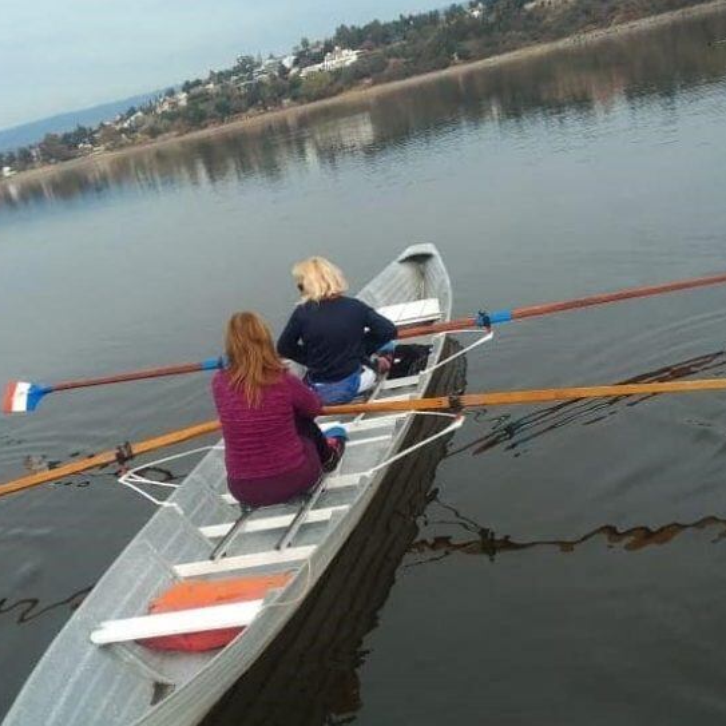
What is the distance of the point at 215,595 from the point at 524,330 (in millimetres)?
8779

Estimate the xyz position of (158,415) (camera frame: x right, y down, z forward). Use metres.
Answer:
(-3.24, 0.83, 14.28)

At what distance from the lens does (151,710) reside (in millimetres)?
5322

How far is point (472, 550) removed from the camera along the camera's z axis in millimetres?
8589

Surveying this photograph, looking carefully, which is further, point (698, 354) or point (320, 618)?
point (698, 354)

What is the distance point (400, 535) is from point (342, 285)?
107 inches

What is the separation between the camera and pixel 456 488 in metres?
9.88

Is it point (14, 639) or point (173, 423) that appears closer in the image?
point (14, 639)

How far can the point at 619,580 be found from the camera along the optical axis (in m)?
7.60

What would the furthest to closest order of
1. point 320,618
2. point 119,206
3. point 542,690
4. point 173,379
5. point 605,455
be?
point 119,206 → point 173,379 → point 605,455 → point 320,618 → point 542,690

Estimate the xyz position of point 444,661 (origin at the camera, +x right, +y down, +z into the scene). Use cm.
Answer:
(63, 232, 699)

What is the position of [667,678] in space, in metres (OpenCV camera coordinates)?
(2.12, 2.20, 6.32)

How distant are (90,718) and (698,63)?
179 feet

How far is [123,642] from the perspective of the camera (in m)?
6.68

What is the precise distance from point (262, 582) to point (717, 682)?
3366mm

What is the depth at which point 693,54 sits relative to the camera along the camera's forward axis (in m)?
59.2

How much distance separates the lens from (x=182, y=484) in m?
8.77

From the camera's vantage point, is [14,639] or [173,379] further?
[173,379]

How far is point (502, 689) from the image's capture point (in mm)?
6549

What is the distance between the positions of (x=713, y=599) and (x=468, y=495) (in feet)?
10.1

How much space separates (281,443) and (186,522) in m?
1.29

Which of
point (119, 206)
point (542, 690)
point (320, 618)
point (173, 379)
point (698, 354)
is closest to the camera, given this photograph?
point (542, 690)

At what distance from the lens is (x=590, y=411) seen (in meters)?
10.9
